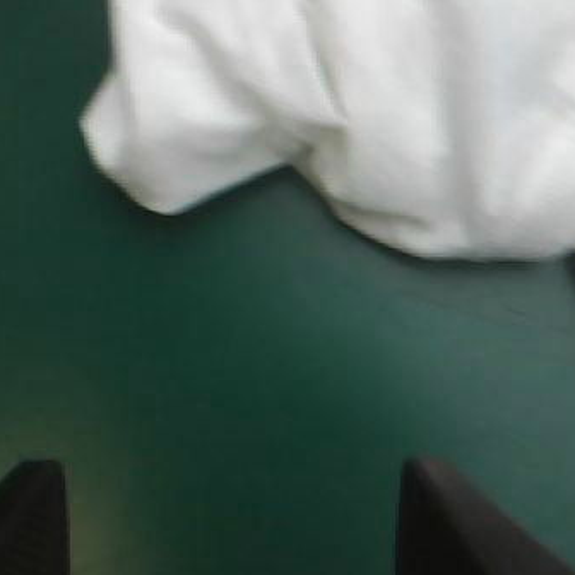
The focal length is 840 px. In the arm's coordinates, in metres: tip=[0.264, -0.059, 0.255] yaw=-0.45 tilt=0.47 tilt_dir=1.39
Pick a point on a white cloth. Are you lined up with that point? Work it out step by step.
White cloth: pixel (486, 91)
Going straight down, the gripper lands at: (305, 432)
Error right in the image ≈ 0.067 m
Error up in the image ≈ 0.114 m
Image right, in the arm's axes = (cos(yaw), sin(yaw)) = (cos(-0.45), sin(-0.45)) = (0.900, -0.435)
Image up, in the arm's axes = (-sin(yaw), cos(yaw)) = (0.435, 0.900)
Move = error right × image right + error up × image up = 0.067 × (0.900, -0.435) + 0.114 × (0.435, 0.900) = (0.110, 0.073) m
Goal = tip + move = (0.264, -0.059) + (0.110, 0.073) = (0.374, 0.014) m
Length of the move = √(0.110² + 0.073²) = 0.132 m
Lined up (within 0.02 m)? 0.132 ≥ 0.02, so no
